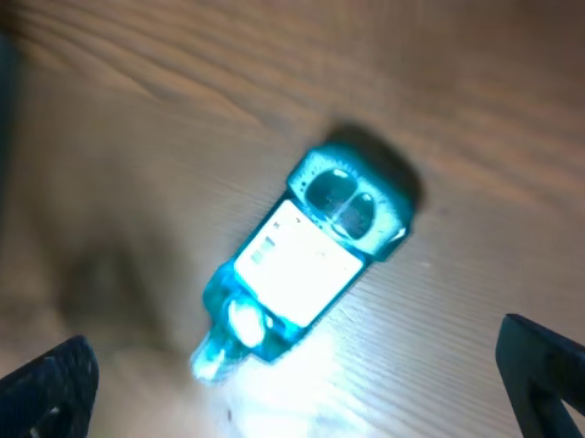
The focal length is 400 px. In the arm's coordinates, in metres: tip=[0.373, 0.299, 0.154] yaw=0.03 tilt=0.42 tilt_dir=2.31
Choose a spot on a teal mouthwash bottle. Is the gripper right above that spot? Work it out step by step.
Teal mouthwash bottle: pixel (332, 229)
Where the gripper would land: (351, 256)
Gap right in the picture ≈ -0.012 m
Gap up in the picture ≈ 0.014 m
Picture right, in the arm's axes = (cos(yaw), sin(yaw)) = (cos(0.03), sin(0.03)) = (1.000, 0.030)
Picture up, in the arm's axes = (-sin(yaw), cos(yaw)) = (-0.030, 1.000)
Move = gap right × picture right + gap up × picture up = -0.012 × (1.000, 0.030) + 0.014 × (-0.030, 1.000) = (-0.012, 0.014) m
Target = tip + move = (0.373, 0.299) + (-0.012, 0.014) = (0.361, 0.313) m
Distance to move = √((-0.012)² + 0.014²) = 0.018 m
Lined up (within 0.02 m)? 0.018 < 0.02, so yes
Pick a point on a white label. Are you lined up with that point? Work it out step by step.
White label: pixel (296, 268)
Where the gripper would land: (351, 256)
Gap right in the picture ≈ -0.031 m
Gap up in the picture ≈ -0.009 m
Picture right, in the arm's axes = (cos(yaw), sin(yaw)) = (cos(0.03), sin(0.03)) = (1.000, 0.030)
Picture up, in the arm's axes = (-sin(yaw), cos(yaw)) = (-0.030, 1.000)
Move = gap right × picture right + gap up × picture up = -0.031 × (1.000, 0.030) + (-0.009) × (-0.030, 1.000) = (-0.031, -0.010) m
Target = tip + move = (0.373, 0.299) + (-0.031, -0.010) = (0.342, 0.289) m
Distance to move = √((-0.031)² + (-0.010)²) = 0.033 m
Lined up (within 0.02 m)? 0.033 ≥ 0.02, so no
